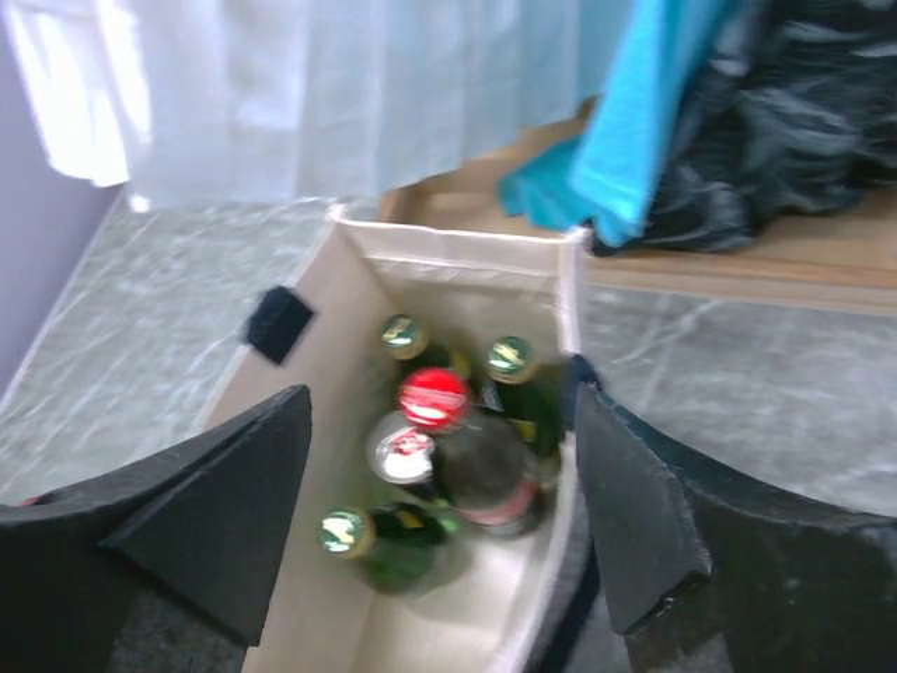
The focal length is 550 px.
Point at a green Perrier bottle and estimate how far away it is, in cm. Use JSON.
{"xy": [397, 546], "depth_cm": 35.2}
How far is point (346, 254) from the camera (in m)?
0.327
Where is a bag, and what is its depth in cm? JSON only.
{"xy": [478, 288], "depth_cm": 33.0}
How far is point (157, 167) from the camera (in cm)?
35.3
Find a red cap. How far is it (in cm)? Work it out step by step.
Location: (435, 396)
Endpoints: (411, 375), (457, 422)
Size in pixels = √((457 - 411)² + (422 - 375)²) = 66 px
Real size ≈ 2.9 cm
Distance = focal length × real size / size in pixels = 550 × 2.9 / 66 = 24.2 cm
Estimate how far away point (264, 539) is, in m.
0.115
